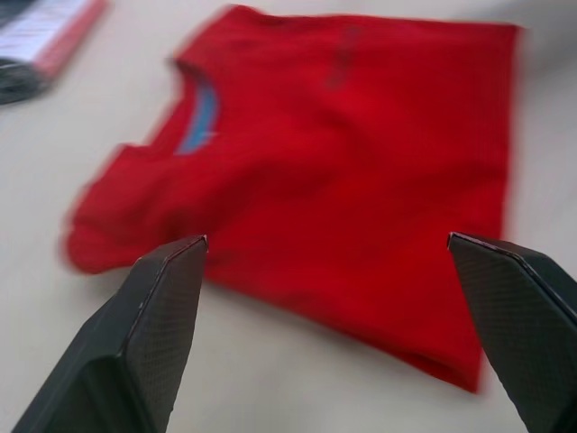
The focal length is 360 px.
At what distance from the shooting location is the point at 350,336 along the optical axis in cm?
14.3

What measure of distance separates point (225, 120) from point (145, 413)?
174mm

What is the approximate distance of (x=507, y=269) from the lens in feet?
0.241

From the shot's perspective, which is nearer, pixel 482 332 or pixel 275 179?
pixel 482 332

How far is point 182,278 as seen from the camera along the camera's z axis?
81mm

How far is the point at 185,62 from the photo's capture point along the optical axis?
252 mm

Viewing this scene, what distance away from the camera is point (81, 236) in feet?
0.540

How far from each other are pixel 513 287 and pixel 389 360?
0.077m

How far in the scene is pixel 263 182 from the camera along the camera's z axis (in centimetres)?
16.7

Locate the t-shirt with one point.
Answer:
(334, 153)

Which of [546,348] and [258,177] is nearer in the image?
[546,348]

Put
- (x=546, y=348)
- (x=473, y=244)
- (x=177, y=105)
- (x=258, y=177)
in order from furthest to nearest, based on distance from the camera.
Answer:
(x=177, y=105), (x=258, y=177), (x=473, y=244), (x=546, y=348)

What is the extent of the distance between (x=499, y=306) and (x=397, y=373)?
6.9 cm

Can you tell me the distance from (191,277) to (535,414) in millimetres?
78

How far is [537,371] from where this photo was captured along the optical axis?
0.066m

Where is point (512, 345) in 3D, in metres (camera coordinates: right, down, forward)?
(0.047, 0.027, 0.073)

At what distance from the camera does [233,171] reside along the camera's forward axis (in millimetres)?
164

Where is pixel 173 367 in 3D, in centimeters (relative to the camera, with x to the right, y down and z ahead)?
(-2.4, 3.1, 7.3)
